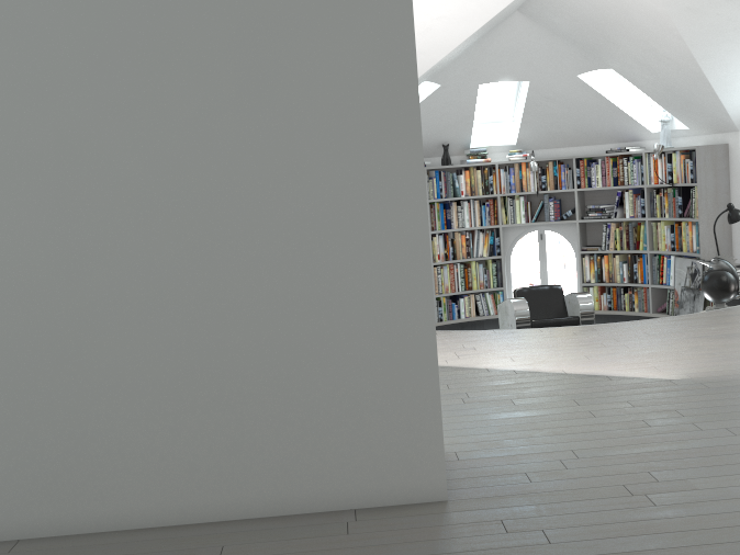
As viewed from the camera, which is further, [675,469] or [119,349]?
[675,469]

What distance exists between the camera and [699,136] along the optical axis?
10.7 meters

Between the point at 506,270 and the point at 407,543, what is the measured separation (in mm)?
9254

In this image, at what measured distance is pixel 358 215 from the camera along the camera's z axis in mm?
3691

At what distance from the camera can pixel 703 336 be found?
22.3 ft

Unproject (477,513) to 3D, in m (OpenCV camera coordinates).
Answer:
(0.40, 0.89, 3.64)

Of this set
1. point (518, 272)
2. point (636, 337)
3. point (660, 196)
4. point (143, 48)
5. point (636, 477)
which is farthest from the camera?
point (518, 272)

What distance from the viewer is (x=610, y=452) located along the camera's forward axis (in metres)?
4.27

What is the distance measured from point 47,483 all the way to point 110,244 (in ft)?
3.12

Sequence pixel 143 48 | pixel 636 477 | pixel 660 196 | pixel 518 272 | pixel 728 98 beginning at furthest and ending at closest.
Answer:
pixel 518 272 > pixel 660 196 > pixel 728 98 > pixel 636 477 > pixel 143 48

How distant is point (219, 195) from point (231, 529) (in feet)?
4.14

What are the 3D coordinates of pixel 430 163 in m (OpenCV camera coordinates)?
(0.75, -1.40, 12.00)

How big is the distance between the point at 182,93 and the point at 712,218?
7866mm

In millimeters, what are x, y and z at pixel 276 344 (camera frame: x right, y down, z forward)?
(-358, 258, 3728)

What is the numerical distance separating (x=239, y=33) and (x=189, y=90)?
28 centimetres

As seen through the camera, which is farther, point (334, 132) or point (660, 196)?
point (660, 196)

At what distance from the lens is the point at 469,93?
1098 centimetres

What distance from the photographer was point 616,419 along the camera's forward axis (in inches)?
189

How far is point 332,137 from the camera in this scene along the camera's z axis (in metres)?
3.66

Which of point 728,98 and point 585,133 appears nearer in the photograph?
point 728,98

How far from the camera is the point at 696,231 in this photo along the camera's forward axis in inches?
410

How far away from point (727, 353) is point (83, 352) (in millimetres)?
4156

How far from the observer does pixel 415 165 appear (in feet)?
12.1
